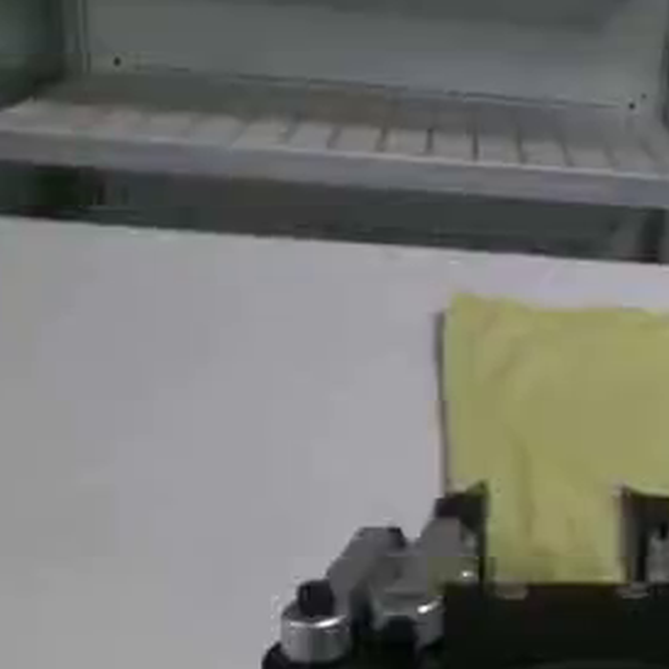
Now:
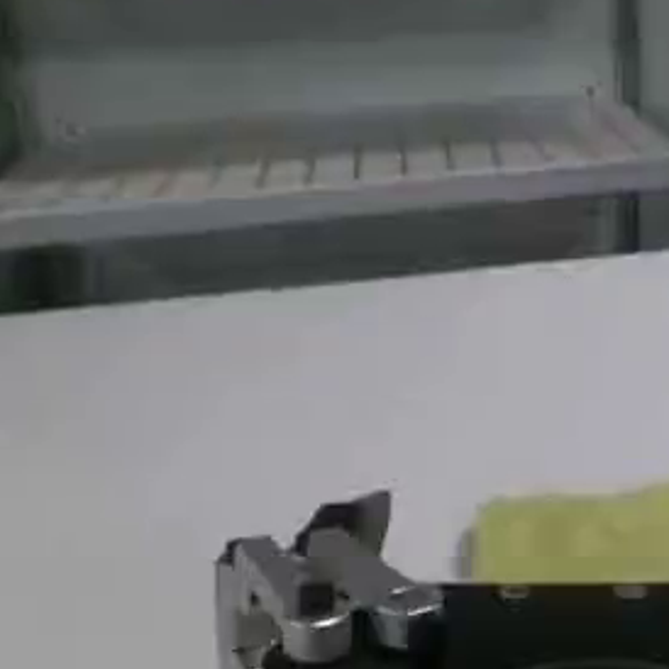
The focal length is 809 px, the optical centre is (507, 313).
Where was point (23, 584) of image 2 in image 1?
out of view
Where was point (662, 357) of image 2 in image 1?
[615, 366]
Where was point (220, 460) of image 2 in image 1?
[149, 387]
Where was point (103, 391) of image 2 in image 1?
[59, 304]
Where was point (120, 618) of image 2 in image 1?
[1, 517]
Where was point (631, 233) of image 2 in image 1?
[650, 252]
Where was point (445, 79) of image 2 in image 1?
[490, 71]
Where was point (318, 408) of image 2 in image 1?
[260, 356]
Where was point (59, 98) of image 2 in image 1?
[111, 29]
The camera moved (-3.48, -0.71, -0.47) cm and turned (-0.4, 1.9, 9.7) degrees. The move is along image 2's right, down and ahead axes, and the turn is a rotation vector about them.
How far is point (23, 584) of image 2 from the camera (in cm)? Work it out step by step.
Same point in image 1: out of view, so can't triangulate
Estimated depth ≈ 28.2 cm
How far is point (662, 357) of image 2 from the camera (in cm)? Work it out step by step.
Same point in image 1: (615, 366)
Lens distortion: small
With the camera's turn undone = (615, 366) rotated by (0.4, -1.9, -9.7) degrees = (595, 344)
Disparity in x = 595 - 662 = -67 px
Pixels from centre = 595 - 507 = 88 px
Depth = (focal length · move right - pixels from centre · move ahead) / disparity = (809 · (-3.48) - 88 · (-0.47)) / (-67) = (-2815.32 - (-41.36)) / (-67) = -2773.96 / (-67) = 41.4 cm
